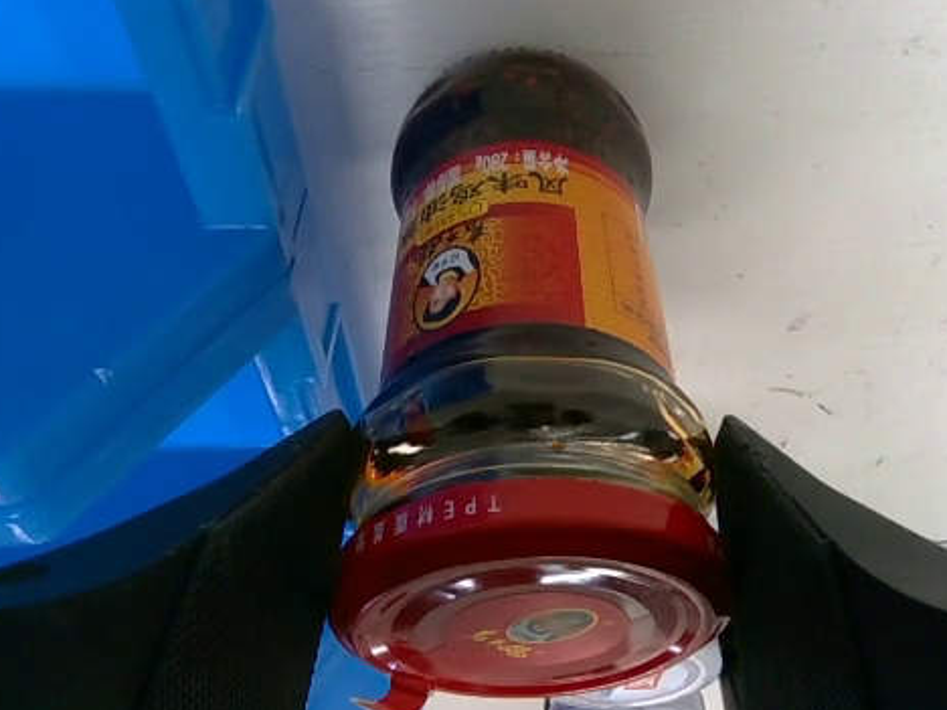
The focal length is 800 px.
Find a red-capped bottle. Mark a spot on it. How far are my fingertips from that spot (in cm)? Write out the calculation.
Where the fingertips would meet: pixel (535, 434), depth: about 14.9 cm
Red-capped bottle: pixel (525, 375), depth: about 12.3 cm
Forward = object depth - fingertip depth = 12.3 - 14.9 = -2.6 cm
Right of the fingertips: about 0.0 cm
Down from the fingertips: about -1.2 cm
Total distance = sqrt(forward^2 + right^2 + down^2) = sqrt((-2.6)^2 + 0.0^2 + (-1.2)^2) = 2.9 cm
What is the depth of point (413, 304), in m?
0.148
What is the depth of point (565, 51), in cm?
19.8
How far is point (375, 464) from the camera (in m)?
0.123
